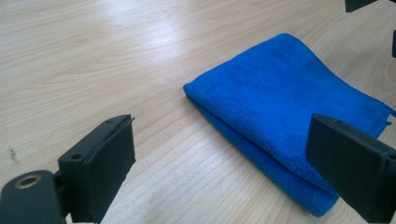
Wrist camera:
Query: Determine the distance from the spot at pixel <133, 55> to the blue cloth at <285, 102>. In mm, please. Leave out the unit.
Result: 170
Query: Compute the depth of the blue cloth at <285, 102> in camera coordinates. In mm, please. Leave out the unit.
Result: 191
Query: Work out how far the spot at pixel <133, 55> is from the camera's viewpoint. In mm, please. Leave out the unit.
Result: 230
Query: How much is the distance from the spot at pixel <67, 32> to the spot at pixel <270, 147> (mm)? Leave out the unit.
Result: 263
